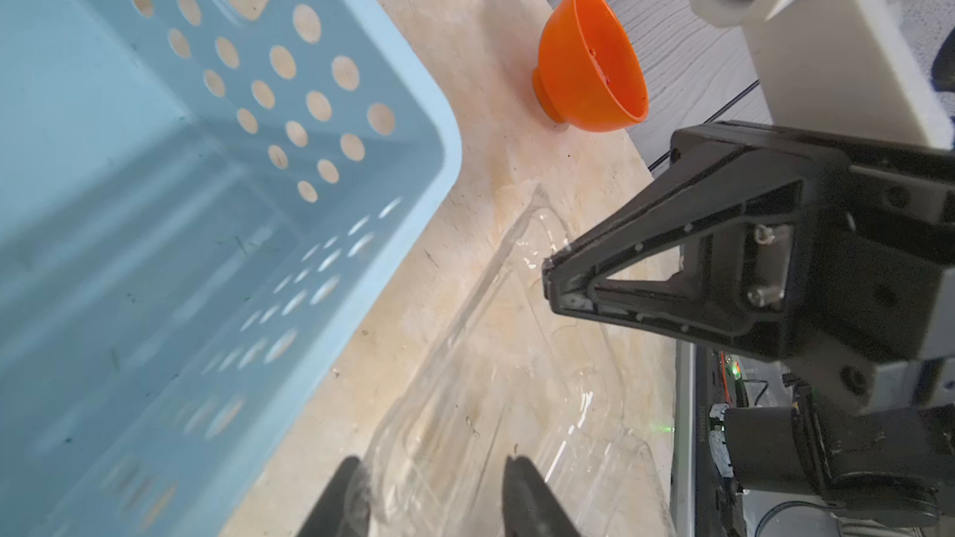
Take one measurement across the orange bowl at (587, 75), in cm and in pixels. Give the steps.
Physical span ≈ 9.5 cm
Opposite edges: (557, 6), (609, 130)
Apparent span = √((609 − 557)² + (130 − 6)²) = 134 px
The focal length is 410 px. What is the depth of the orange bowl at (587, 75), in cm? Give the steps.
Distance = focal length × physical span / apparent span = 410 × 9.5 / 134 = 29.1 cm
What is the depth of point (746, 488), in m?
0.334
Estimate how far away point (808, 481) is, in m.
0.295
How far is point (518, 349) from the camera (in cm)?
22.8
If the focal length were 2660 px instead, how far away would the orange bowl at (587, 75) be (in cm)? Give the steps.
Distance = focal length × physical span / apparent span = 2660 × 9.5 / 134 = 188.6 cm
